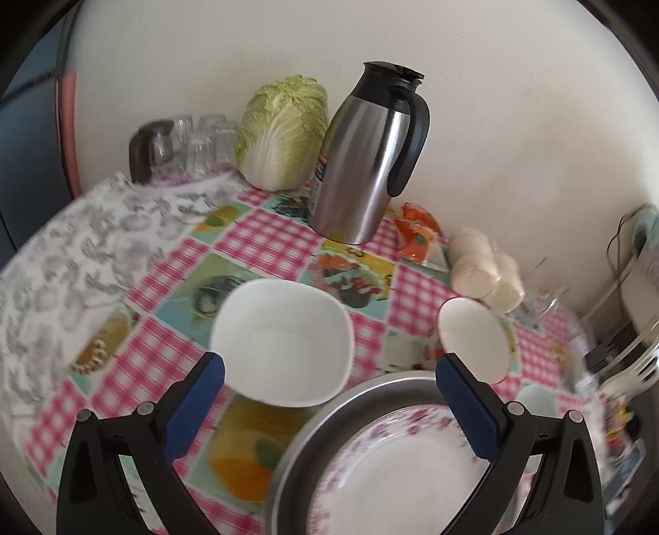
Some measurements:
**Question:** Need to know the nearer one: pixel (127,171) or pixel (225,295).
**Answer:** Pixel (225,295)

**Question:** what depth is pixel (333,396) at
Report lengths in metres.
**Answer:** 0.167 metres

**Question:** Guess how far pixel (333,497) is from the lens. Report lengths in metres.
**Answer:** 0.130 metres

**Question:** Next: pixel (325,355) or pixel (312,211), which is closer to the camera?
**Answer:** Pixel (325,355)

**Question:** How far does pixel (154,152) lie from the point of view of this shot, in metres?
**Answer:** 0.358 metres

